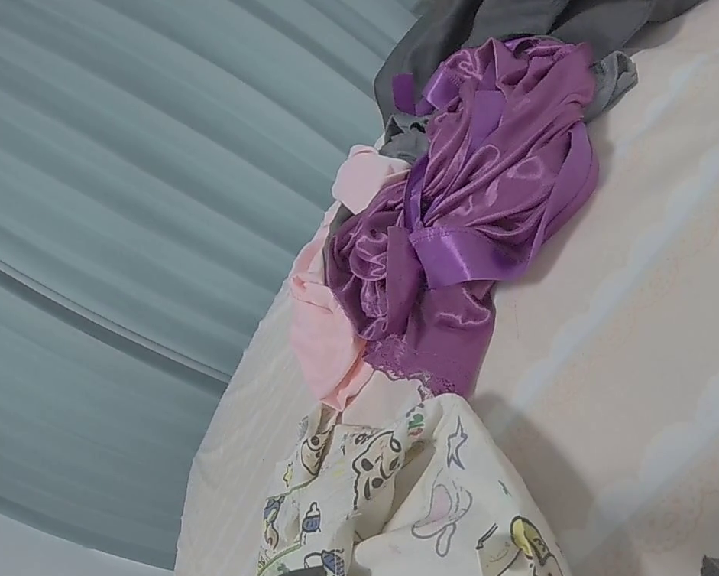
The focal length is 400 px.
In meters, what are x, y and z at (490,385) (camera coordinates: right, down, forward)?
(0.069, 0.052, 0.203)

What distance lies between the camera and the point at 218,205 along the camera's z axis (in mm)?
1500

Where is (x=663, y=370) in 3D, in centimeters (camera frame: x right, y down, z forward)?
(11.2, 2.7, 11.6)

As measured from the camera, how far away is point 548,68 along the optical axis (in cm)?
25.4

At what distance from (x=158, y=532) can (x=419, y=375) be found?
2.523 metres

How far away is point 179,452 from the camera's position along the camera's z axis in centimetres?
184.6

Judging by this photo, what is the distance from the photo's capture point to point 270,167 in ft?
4.824

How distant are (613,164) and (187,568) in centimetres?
113.0

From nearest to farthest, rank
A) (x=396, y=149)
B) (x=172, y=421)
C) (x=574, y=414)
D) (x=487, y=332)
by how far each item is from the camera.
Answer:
(x=574, y=414)
(x=487, y=332)
(x=396, y=149)
(x=172, y=421)

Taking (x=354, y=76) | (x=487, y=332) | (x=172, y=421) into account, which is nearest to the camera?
(x=487, y=332)

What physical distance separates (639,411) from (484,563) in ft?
0.291

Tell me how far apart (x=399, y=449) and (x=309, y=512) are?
0.072 m

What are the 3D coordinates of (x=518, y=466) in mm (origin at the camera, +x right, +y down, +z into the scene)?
(69, 80, 157)

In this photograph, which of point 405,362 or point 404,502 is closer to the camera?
point 404,502

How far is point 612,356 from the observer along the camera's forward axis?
0.142m

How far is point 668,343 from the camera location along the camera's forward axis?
0.120m

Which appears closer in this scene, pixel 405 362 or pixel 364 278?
pixel 405 362

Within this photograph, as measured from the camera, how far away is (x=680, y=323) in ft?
0.391

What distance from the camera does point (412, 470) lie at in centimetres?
20.3

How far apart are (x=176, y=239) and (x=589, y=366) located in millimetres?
1599

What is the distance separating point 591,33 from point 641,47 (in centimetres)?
4.3

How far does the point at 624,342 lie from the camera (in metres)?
0.139

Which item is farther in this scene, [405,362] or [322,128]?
[322,128]
